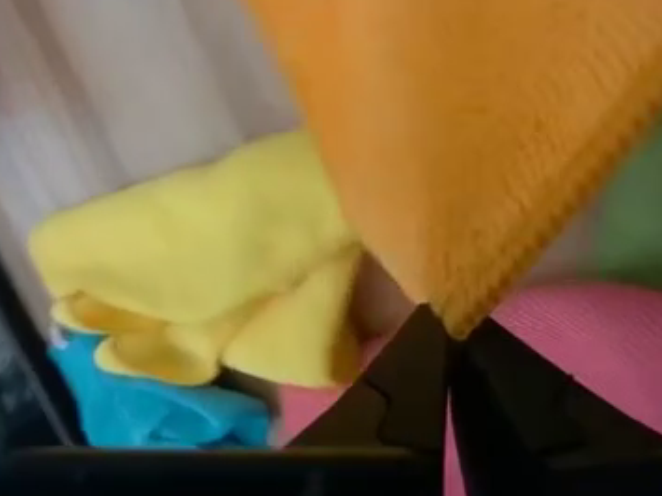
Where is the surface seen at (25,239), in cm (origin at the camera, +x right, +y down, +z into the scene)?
(-22.6, -0.7, 47.8)

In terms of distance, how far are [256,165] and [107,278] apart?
0.162 metres

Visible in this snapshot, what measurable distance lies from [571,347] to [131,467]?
136mm

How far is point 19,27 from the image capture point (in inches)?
13.49

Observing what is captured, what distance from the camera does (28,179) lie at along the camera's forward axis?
0.422m

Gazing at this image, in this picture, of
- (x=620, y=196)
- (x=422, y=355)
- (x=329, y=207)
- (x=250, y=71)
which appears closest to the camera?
(x=422, y=355)

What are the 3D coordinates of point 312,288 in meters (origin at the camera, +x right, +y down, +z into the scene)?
(-0.006, 0.014, 0.221)

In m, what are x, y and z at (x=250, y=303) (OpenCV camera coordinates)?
(-0.031, 0.022, 0.249)

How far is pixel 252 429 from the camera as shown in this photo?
1.037 feet

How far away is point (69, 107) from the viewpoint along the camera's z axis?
338 mm

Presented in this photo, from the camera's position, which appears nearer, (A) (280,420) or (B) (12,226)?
(A) (280,420)

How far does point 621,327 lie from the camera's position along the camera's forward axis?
0.464 ft

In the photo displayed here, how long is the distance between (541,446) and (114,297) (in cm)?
31.5

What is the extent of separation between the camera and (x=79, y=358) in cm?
44.2

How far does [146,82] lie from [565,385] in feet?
0.825

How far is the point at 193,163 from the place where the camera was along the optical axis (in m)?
0.277

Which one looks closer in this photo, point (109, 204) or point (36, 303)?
point (109, 204)

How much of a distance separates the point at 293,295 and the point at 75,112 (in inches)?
7.37

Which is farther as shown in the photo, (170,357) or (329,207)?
(170,357)

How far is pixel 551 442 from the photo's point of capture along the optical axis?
59 millimetres

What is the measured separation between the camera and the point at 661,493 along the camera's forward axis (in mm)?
37

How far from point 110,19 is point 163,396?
0.189 meters

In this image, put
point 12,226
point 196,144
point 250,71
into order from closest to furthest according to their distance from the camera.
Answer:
1. point 250,71
2. point 196,144
3. point 12,226
